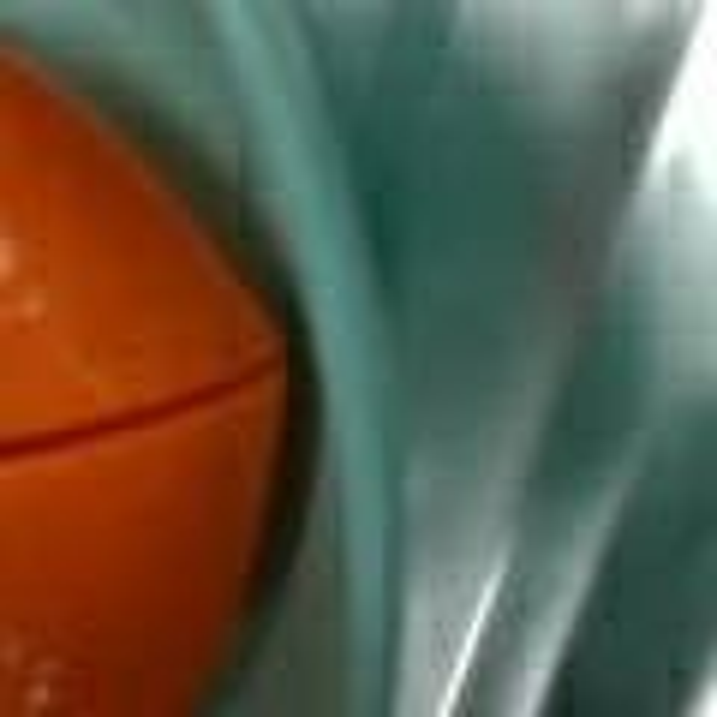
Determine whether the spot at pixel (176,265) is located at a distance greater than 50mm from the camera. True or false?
True.

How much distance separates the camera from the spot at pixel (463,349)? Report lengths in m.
0.087m.

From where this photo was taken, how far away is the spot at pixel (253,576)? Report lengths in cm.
8.2cm.

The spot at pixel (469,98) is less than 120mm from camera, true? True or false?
True.

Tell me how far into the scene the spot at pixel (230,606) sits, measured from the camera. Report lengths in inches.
2.9in.

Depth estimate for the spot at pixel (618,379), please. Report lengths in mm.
81mm.

